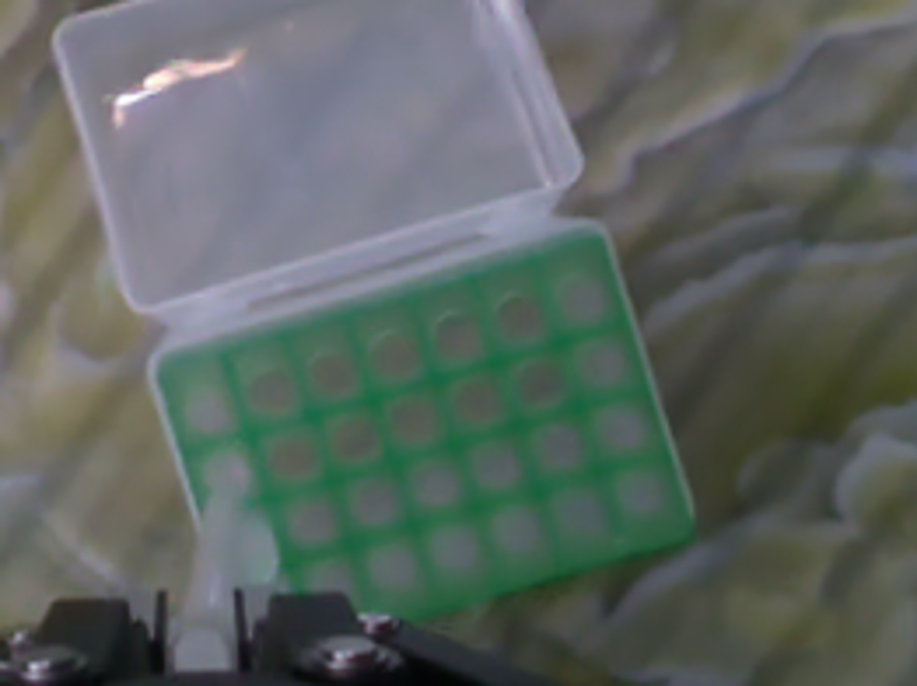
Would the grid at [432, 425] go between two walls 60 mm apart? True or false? false
